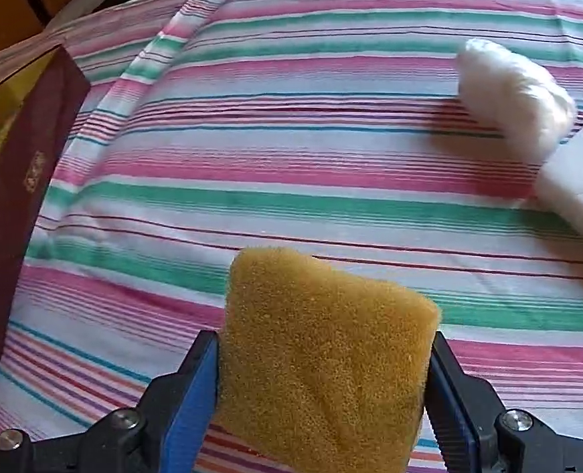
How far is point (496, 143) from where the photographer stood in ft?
0.606

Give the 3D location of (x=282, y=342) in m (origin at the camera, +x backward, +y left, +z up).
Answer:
(-0.104, 0.003, -0.027)

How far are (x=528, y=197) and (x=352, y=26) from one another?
18.5 centimetres

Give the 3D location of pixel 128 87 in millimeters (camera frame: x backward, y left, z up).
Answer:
(-316, 140, 126)

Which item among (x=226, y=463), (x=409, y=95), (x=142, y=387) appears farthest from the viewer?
(x=409, y=95)

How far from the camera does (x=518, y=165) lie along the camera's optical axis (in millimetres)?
175

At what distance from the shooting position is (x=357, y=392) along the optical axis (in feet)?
0.303

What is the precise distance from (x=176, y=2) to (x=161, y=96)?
0.204 meters

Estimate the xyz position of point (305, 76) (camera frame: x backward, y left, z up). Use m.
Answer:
(-0.250, -0.008, 0.102)

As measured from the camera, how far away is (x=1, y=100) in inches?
13.40

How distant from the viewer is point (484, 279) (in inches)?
5.92

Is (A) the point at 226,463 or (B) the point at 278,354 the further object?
(A) the point at 226,463

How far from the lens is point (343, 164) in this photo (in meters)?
0.202

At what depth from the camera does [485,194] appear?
17.2 cm

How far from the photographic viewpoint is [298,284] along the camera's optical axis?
0.108 m

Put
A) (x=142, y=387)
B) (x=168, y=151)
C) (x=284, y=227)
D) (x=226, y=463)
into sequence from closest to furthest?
(x=226, y=463)
(x=142, y=387)
(x=284, y=227)
(x=168, y=151)

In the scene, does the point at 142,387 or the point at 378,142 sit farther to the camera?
the point at 378,142

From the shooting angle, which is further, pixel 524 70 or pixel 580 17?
pixel 580 17

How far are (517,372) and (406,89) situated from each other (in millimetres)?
165

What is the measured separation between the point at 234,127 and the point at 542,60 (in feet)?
0.659

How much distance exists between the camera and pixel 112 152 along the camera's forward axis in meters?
0.262

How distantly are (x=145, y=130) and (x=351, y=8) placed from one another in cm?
18.3

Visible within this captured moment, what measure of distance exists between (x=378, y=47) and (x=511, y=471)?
255 mm
